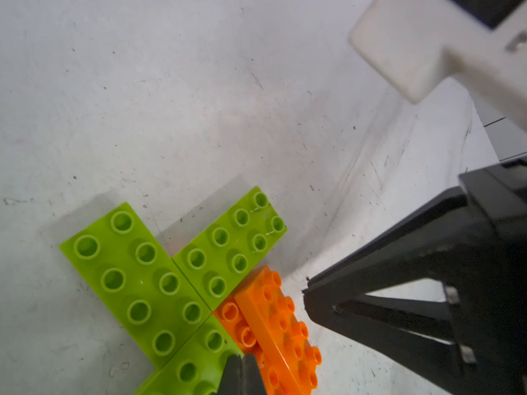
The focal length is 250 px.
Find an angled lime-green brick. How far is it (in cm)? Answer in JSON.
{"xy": [115, 252], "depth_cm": 10.3}
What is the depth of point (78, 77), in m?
0.131
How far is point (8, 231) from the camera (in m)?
0.106
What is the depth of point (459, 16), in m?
0.066
